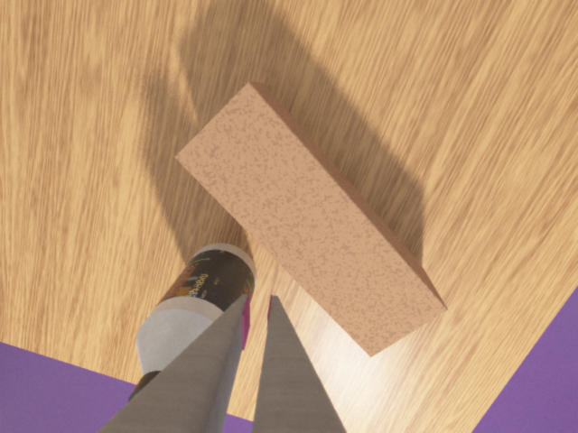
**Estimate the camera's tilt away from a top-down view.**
20 degrees

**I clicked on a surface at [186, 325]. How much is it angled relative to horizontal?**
56 degrees

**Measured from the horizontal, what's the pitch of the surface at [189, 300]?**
90 degrees

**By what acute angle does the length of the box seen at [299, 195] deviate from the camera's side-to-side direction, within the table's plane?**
48 degrees

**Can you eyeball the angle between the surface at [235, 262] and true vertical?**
0 degrees

